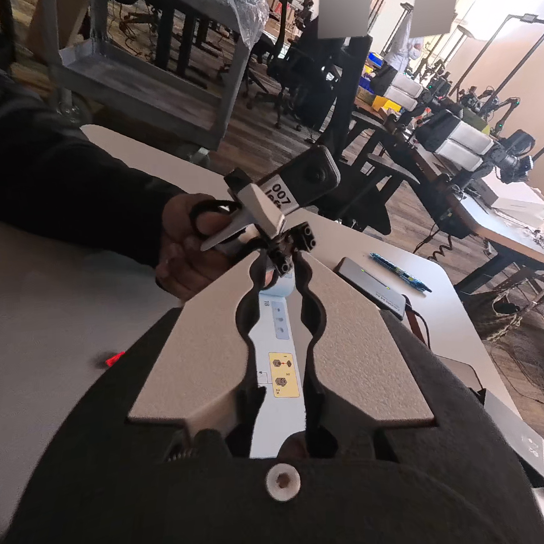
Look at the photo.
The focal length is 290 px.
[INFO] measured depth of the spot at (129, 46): 2.81 meters
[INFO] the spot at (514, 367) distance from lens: 2.08 meters
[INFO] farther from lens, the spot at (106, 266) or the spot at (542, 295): the spot at (542, 295)
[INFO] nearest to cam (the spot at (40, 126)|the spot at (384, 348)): the spot at (384, 348)
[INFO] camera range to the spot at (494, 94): 3.47 meters
